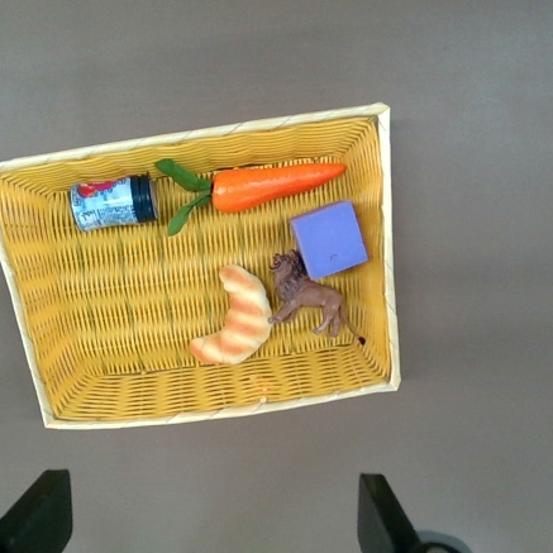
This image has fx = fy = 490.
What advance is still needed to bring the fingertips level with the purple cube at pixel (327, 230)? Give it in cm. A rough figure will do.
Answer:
33 centimetres more.
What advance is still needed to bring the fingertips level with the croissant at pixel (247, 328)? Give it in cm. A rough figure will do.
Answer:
36 centimetres more.
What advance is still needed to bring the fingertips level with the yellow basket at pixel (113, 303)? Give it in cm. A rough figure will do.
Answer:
39 centimetres more.
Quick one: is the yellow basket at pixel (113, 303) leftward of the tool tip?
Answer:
Yes.
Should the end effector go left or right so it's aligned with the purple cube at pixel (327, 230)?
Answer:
Right.
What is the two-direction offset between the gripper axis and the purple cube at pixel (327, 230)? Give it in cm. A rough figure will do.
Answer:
It's 9 centimetres right and 10 centimetres up.
